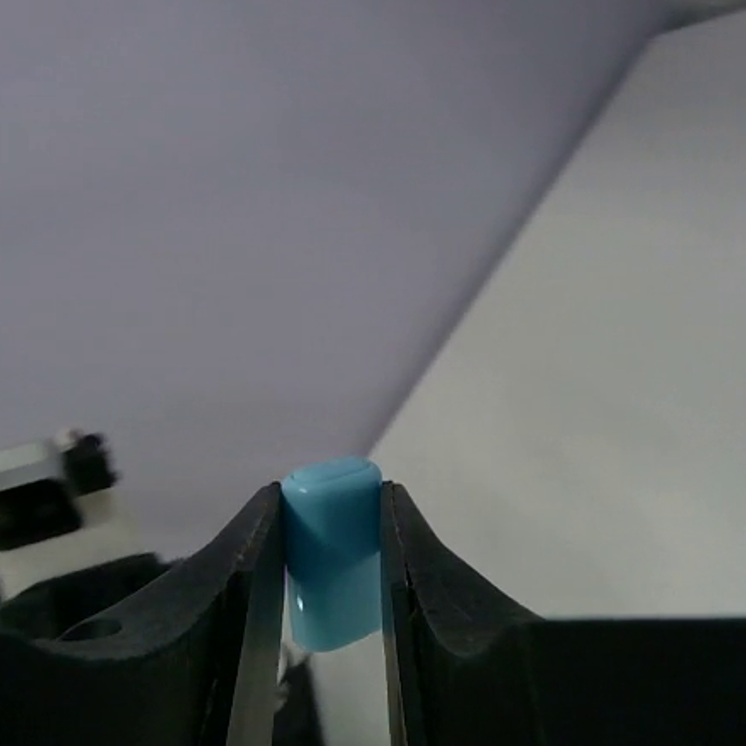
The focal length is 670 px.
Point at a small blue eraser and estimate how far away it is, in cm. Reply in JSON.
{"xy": [330, 497], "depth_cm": 13.2}
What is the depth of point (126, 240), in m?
0.680
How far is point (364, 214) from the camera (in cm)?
71.2
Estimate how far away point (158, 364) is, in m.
0.729
